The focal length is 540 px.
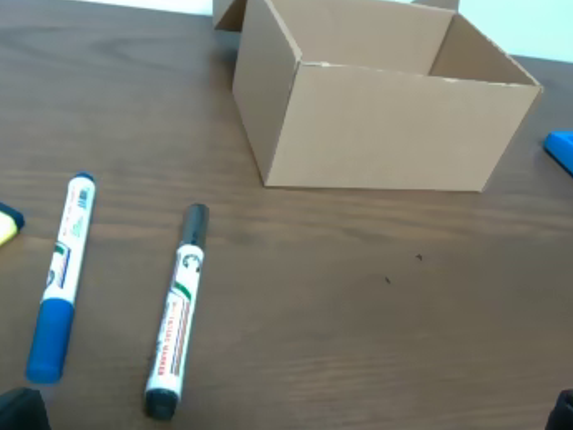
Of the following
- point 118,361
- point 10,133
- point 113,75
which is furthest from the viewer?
point 113,75

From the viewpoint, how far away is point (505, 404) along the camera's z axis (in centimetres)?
29.2

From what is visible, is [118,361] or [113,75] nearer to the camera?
[118,361]

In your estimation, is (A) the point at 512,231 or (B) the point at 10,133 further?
(A) the point at 512,231

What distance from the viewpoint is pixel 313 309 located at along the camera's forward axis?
12.27 inches

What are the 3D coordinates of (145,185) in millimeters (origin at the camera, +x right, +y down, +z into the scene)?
(-94, -20, 361)

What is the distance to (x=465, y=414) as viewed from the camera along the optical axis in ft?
0.923

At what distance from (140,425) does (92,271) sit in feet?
0.312

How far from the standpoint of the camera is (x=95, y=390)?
9.65 inches

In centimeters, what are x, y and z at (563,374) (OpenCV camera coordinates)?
(16.6, 9.6, 31.8)

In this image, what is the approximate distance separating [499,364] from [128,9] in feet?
1.589

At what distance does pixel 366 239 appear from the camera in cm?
37.1

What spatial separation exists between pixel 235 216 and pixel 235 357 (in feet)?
0.361

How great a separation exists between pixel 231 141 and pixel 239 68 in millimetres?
71

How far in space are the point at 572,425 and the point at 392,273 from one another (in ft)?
0.874

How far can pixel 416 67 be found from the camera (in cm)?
50.5

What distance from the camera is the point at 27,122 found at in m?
0.382

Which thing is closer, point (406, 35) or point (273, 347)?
point (273, 347)

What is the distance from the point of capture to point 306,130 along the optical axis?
359mm

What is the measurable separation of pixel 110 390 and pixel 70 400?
1.7cm

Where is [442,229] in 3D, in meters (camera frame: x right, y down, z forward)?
(0.116, 0.011, 0.400)

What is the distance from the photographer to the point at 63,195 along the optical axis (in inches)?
13.22

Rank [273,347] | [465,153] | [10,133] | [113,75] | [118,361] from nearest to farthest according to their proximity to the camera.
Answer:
[118,361]
[273,347]
[10,133]
[465,153]
[113,75]
